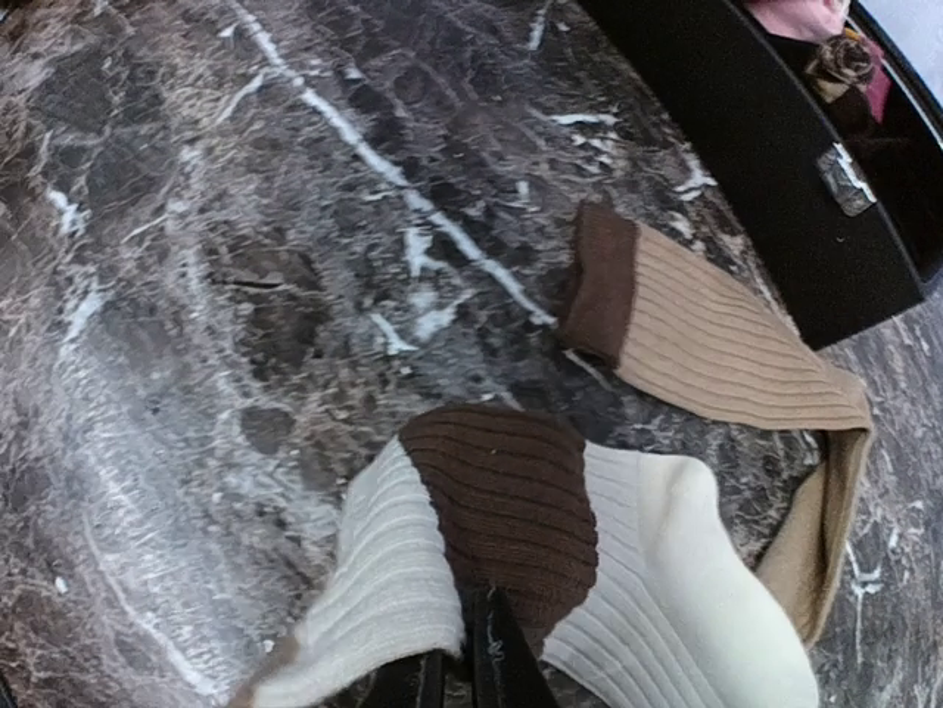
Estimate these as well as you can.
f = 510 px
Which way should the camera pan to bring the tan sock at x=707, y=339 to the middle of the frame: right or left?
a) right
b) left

a)

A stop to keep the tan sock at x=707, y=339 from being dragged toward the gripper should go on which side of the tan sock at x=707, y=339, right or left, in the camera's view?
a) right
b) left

b)

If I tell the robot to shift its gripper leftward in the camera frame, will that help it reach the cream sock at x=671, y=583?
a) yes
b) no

b)

